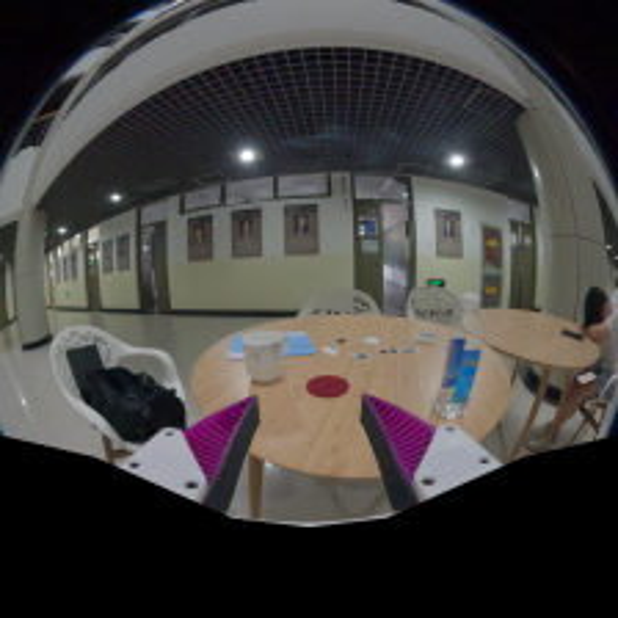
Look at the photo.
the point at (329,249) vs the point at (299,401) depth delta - 3.7 meters
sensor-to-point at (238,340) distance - 0.8 meters
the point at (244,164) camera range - 3.1 meters
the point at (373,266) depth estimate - 4.2 meters
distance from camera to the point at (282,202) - 4.1 meters
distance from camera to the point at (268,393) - 0.5 meters
